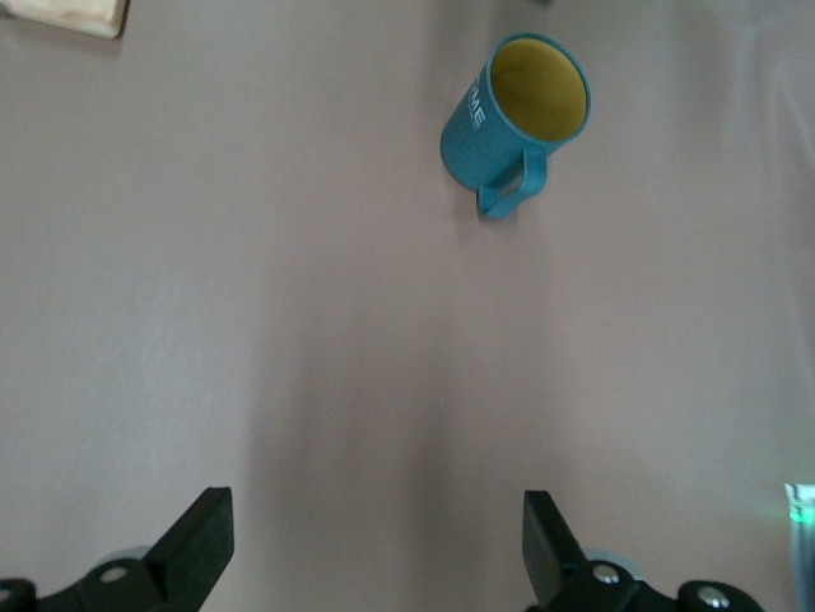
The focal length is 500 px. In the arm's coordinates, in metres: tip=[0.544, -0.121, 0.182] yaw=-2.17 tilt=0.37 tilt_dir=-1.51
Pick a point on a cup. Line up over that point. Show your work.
Cup: pixel (497, 160)
Spot straight below the gripper: (318, 439)
Error right in the image: about 0.123 m
Error up in the image: about 0.198 m
Image right, in the arm's axes = (cos(yaw), sin(yaw)) = (cos(-2.17), sin(-2.17)) = (-0.564, -0.826)
Image up, in the arm's axes = (-sin(yaw), cos(yaw)) = (0.826, -0.564)
Move = error right * image right + error up * image up = 0.123 * (-0.564, -0.826) + 0.198 * (0.826, -0.564) = (0.094, -0.213) m
Target = tip + move = (0.544, -0.121) + (0.094, -0.213) = (0.638, -0.334) m
Length of the move = sqrt(0.094^2 + (-0.213)^2) = 0.233 m
Lined up already (within 0.02 m)? 0.233 >= 0.02, so no
